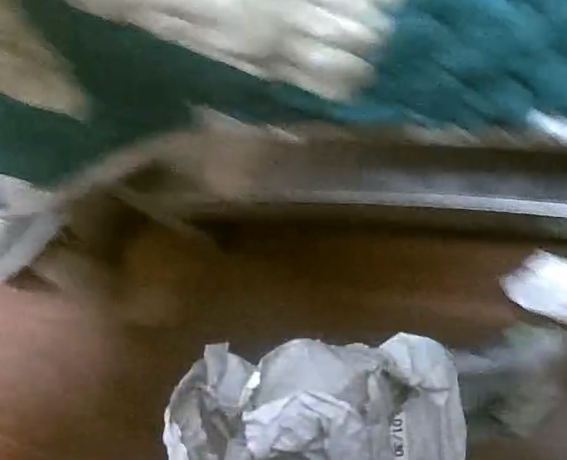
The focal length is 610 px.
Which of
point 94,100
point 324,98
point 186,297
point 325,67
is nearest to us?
point 325,67

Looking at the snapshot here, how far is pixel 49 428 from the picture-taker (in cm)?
54.9

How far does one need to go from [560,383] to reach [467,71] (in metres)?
0.244

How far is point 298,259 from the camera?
0.478 meters

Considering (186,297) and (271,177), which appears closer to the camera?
(271,177)

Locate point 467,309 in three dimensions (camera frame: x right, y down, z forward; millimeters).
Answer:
(122, 51, 398)

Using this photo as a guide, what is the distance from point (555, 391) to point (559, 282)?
71 millimetres

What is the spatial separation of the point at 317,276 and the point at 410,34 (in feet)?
1.022

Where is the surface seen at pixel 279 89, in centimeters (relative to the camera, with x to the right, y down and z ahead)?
(-0.2, -5.1, 22.0)

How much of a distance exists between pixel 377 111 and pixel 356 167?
0.424ft

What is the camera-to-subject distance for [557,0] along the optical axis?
0.135m

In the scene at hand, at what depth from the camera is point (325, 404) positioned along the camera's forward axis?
0.120 m

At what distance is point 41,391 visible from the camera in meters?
0.572

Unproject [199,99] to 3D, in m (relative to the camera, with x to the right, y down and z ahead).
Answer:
(-0.035, -0.054, 0.248)

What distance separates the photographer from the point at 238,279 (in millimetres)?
499

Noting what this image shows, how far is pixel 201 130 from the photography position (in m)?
0.283

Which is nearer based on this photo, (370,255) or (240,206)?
(240,206)

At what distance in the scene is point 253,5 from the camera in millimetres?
172

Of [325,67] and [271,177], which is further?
[271,177]

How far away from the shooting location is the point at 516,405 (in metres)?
0.338

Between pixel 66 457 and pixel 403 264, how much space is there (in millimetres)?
353

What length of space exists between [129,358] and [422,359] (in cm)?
43.1

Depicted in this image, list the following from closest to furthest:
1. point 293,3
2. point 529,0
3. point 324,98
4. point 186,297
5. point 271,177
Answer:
1. point 529,0
2. point 293,3
3. point 324,98
4. point 271,177
5. point 186,297
